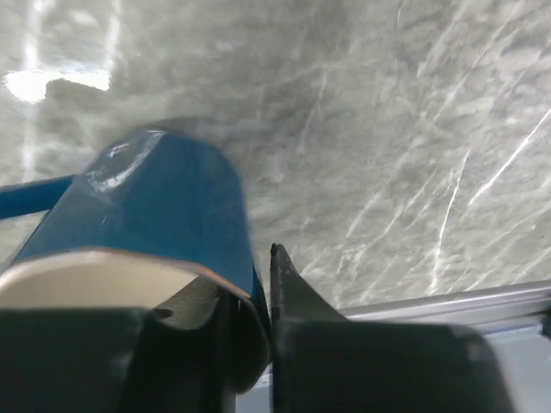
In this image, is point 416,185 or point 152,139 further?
point 416,185

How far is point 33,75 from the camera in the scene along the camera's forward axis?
0.15 metres

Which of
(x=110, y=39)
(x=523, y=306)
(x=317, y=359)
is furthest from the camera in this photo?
(x=523, y=306)

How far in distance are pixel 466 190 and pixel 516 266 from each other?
0.13 m

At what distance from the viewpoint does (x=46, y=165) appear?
0.18 metres

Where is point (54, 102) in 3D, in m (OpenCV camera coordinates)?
(-0.103, -0.049, 0.162)

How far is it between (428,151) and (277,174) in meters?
0.10

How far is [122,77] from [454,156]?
8.10 inches

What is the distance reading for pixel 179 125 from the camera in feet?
0.59

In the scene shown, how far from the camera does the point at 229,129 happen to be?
189 millimetres

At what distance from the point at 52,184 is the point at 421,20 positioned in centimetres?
21.1

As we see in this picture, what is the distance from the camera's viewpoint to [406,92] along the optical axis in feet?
0.65

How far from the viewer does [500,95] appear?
0.21m

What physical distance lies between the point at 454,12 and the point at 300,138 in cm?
10.2

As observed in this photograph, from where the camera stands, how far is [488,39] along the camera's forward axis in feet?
0.63

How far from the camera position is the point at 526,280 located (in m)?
0.34

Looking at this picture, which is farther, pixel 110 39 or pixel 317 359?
pixel 110 39

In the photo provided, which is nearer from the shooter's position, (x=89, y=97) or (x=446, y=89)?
(x=89, y=97)

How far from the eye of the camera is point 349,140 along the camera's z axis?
209mm

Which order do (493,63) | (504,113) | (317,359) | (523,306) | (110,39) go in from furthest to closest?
1. (523,306)
2. (504,113)
3. (493,63)
4. (110,39)
5. (317,359)

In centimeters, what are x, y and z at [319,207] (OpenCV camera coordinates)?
(2.9, 0.1, 23.3)

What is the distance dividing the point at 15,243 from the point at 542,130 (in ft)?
1.13

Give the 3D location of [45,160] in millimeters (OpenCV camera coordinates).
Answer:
(-117, -24, 176)
